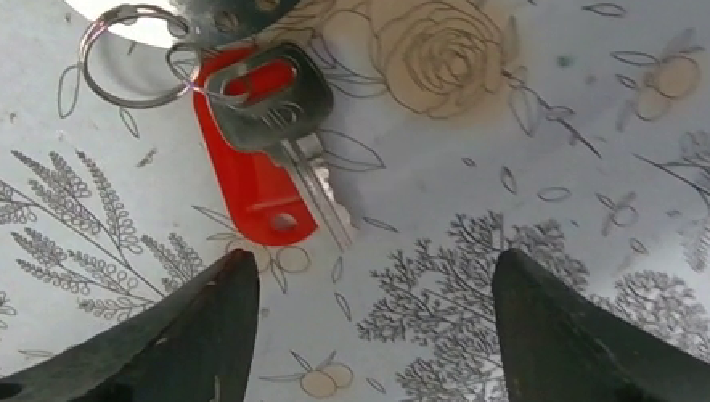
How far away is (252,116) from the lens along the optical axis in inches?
5.72

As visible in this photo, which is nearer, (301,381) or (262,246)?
(262,246)

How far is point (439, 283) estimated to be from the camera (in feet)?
0.585

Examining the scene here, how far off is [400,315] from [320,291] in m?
0.023

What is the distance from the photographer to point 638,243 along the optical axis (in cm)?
17.4

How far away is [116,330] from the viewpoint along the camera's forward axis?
0.330ft

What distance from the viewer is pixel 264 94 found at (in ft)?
0.471

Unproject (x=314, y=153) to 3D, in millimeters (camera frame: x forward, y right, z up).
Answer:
(154, -9, 11)

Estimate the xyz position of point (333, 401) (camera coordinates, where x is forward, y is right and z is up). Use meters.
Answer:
(0.200, -0.006, -0.057)

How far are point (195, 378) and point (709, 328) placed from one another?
0.151 meters

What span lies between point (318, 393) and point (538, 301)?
0.104 meters

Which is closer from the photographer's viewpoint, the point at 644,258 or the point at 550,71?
the point at 550,71

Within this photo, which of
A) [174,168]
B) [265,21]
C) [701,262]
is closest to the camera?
[265,21]

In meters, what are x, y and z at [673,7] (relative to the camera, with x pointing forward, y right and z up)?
(0.141, 0.067, 0.040)

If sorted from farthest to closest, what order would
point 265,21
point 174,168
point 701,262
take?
point 701,262, point 174,168, point 265,21

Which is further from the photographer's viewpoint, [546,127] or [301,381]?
[301,381]

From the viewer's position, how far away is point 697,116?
6.10 inches

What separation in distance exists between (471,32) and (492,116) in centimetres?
2.0

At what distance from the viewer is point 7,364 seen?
0.187 m

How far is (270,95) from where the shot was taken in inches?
5.65

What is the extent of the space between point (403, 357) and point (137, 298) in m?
0.072

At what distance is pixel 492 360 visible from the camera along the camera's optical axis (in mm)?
194

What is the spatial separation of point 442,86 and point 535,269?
0.148 ft
